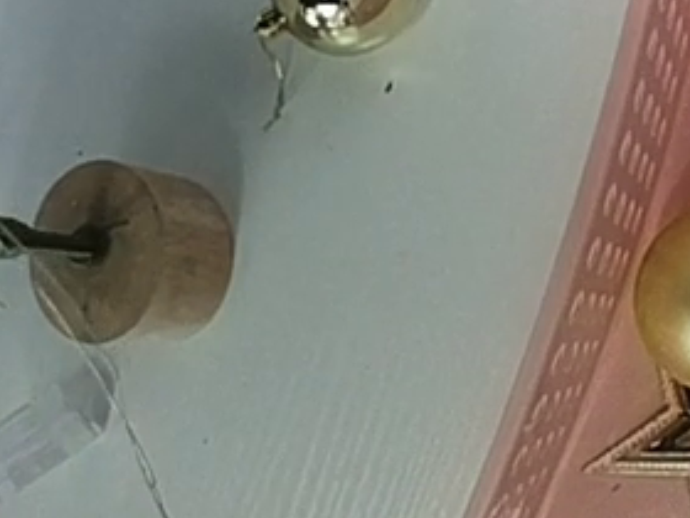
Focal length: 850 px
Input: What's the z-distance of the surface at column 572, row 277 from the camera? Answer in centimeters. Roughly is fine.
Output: 21 centimeters
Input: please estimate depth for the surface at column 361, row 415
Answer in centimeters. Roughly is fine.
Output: 33 centimeters
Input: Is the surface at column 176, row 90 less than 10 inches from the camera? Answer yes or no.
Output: No
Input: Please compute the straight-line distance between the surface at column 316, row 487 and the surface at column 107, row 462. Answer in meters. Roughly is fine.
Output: 0.11 meters
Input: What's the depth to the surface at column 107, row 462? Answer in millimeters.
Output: 380 millimeters
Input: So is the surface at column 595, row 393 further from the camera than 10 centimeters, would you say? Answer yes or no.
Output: Yes
